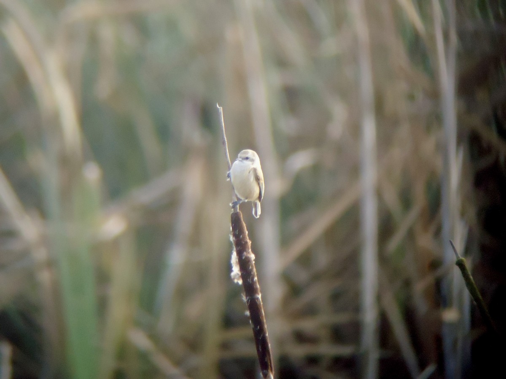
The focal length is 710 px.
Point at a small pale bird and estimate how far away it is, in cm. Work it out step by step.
Location: (248, 180)
Edge pixels: (243, 150), (256, 217)
Span in the image = sqrt((256 - 243)^2 + (217 - 150)^2) = 68 px
Real span ≈ 9.5 cm
Distance = focal length * real span / span in the image = 710 * 9.5 / 68 = 99.2 cm
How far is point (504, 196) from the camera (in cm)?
128.0
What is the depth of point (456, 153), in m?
1.358
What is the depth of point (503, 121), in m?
1.287
